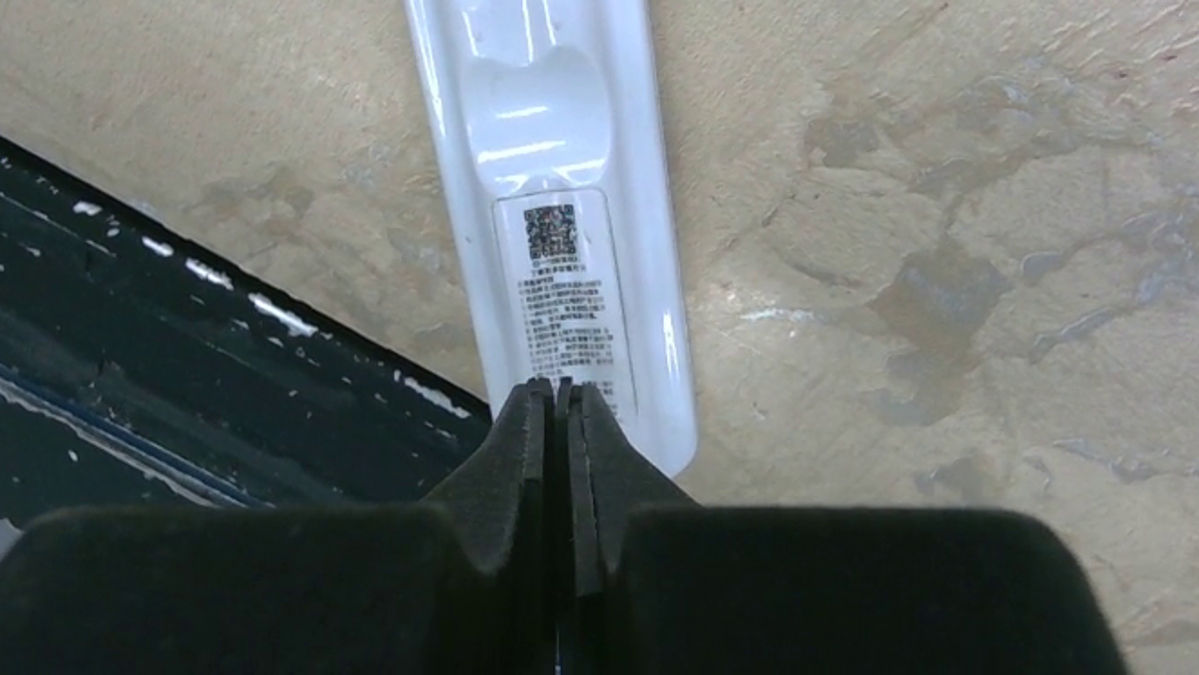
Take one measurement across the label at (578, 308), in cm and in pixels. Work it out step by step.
Actual size ≈ 2.4 cm
Edge pixels: (520, 317), (621, 302)
Size in the image = √((621 - 520)² + (317 - 302)²) = 102 px
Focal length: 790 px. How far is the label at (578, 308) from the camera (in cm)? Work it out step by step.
Distance = focal length × actual size / size in the image = 790 × 2.4 / 102 = 18.6 cm
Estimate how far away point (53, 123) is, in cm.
19.6
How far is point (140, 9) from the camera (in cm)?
18.3
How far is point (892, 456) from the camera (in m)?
0.20
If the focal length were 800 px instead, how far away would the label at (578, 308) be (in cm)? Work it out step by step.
Distance = focal length × actual size / size in the image = 800 × 2.4 / 102 = 18.8 cm
